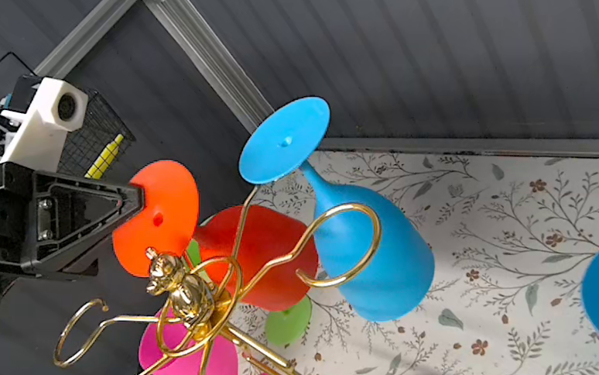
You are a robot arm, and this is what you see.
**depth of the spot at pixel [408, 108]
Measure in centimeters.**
77.4 centimeters

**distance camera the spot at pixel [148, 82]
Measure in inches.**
34.1 inches

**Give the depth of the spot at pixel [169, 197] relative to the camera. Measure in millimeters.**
357 millimeters

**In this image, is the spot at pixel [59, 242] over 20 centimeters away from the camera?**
yes

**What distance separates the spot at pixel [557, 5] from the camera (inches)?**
20.2 inches

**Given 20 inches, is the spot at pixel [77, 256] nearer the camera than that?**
yes

